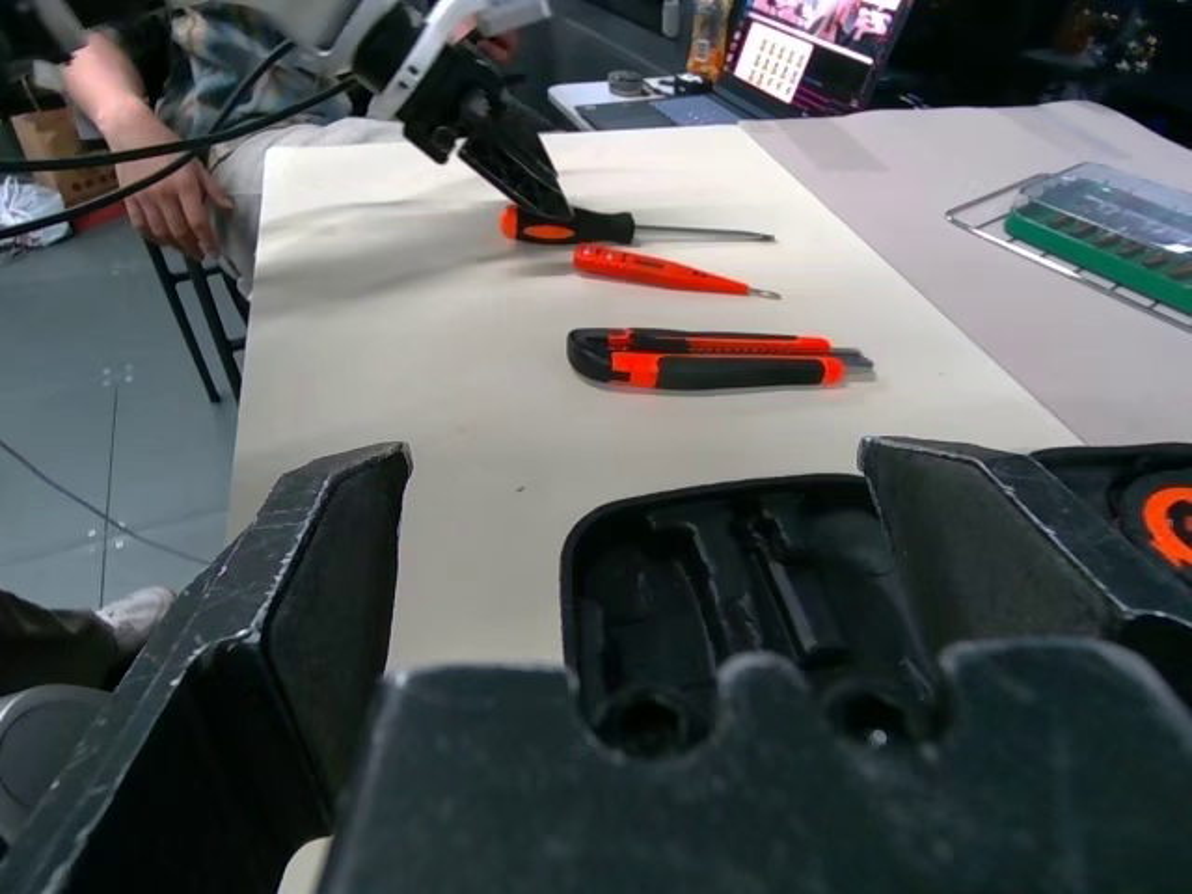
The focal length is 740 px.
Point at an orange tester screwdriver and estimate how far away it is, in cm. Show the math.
Position in the image: (602, 261)
Opposite edges: (573, 256), (775, 293)
Apparent size = sqrt((775 - 573)^2 + (293 - 256)^2) = 205 px
Actual size ≈ 12.6 cm
Distance from the camera = focal length * actual size / apparent size = 740 * 12.6 / 205 = 45.5 cm
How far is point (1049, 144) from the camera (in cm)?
69.3
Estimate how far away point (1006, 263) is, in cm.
49.6
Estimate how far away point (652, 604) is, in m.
0.259
